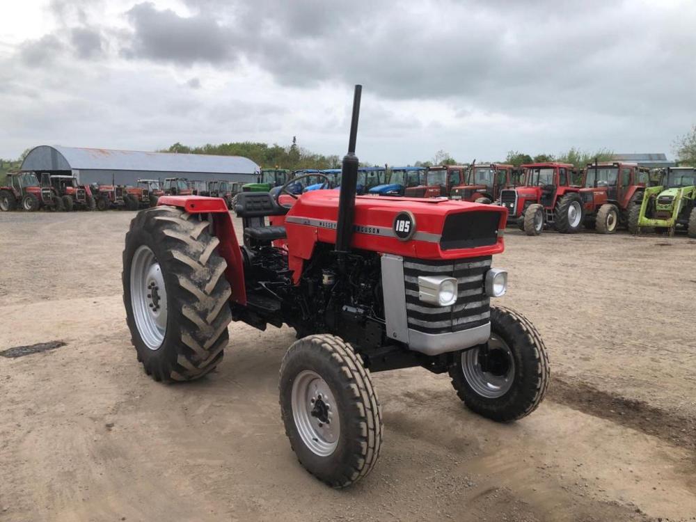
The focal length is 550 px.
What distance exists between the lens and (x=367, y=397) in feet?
8.77

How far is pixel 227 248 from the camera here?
418 centimetres

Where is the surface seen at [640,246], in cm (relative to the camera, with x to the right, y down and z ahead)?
(688, -34, 1301)

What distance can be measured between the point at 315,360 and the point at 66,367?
265 centimetres

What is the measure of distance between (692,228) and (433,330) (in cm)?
1428

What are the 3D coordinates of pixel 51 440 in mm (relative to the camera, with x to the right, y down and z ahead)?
(-1752, 1060, 3271)

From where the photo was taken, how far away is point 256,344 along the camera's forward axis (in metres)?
5.20

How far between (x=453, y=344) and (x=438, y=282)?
1.37 feet

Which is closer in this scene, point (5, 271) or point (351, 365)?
point (351, 365)

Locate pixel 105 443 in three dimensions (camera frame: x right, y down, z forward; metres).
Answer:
(-1.43, 1.07, 3.26)

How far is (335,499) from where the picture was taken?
2768 millimetres

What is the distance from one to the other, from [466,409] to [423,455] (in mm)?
749

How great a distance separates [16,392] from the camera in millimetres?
3908

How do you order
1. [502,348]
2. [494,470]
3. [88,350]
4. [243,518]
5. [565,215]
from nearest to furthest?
[243,518], [494,470], [502,348], [88,350], [565,215]

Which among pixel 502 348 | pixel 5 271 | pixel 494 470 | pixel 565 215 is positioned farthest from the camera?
pixel 565 215

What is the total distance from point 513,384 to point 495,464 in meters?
0.57

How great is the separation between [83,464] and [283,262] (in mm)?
2114

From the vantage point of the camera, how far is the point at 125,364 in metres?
4.55

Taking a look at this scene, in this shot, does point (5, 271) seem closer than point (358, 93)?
No

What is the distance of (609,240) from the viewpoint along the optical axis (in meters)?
14.6

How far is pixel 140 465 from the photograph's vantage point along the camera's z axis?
303cm

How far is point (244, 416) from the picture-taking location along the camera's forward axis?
3662 millimetres

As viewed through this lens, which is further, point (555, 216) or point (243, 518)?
point (555, 216)
